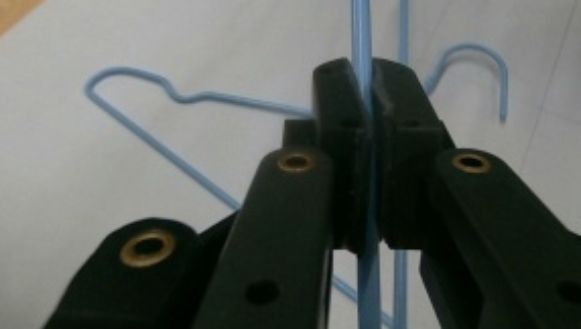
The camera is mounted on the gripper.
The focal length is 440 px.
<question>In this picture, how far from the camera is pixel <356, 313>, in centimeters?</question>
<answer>24.1 centimeters</answer>
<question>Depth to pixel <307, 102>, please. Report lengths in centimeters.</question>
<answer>30.9 centimeters</answer>
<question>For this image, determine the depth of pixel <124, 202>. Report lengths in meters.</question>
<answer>0.284 meters</answer>
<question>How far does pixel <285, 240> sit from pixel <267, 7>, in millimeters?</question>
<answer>323 millimeters</answer>
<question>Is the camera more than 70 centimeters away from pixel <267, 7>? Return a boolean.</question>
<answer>false</answer>
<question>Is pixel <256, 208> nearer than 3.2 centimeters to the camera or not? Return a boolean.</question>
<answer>false</answer>
